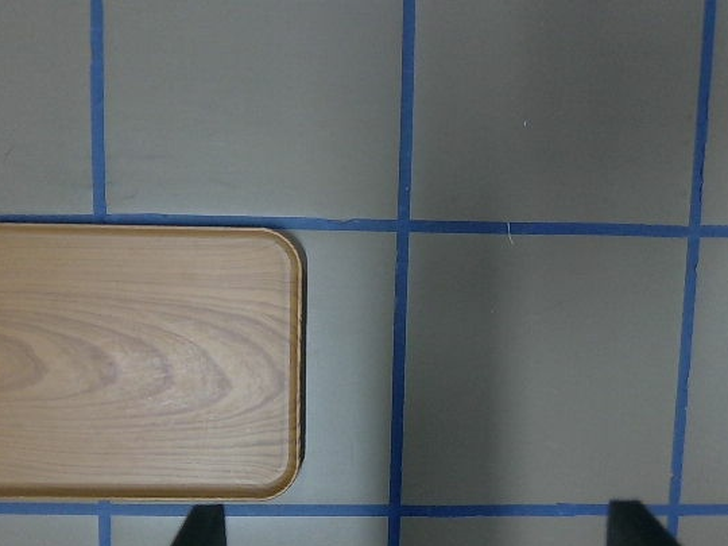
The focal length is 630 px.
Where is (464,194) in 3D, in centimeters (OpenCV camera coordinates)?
(8.2, -6.4, 51.3)

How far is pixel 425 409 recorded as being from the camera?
522mm

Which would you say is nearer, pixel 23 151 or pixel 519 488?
pixel 23 151

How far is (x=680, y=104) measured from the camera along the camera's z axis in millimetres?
516

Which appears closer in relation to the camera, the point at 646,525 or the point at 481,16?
the point at 646,525

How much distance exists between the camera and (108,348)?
19.93 inches

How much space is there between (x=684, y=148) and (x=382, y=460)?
0.360 m

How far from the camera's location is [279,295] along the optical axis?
51.0cm

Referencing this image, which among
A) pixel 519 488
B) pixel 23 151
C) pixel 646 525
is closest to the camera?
pixel 646 525

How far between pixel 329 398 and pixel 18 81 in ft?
1.154

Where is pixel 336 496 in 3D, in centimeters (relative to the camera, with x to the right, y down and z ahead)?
(-2.3, 18.9, 52.3)

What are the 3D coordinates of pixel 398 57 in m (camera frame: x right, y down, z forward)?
(0.027, -0.172, 0.504)

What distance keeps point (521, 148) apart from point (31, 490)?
491 mm

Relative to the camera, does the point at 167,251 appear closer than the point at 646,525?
No

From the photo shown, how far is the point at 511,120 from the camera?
0.511 metres

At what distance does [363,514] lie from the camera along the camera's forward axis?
1.723 ft

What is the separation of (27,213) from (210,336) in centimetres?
17.4

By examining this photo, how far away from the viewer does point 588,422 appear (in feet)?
1.733

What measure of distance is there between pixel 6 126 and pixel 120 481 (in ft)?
0.985

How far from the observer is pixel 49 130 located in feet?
1.627

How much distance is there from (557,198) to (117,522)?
17.86 inches

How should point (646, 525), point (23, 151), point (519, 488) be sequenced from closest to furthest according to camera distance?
point (646, 525) → point (23, 151) → point (519, 488)

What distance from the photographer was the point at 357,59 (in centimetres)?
50.3
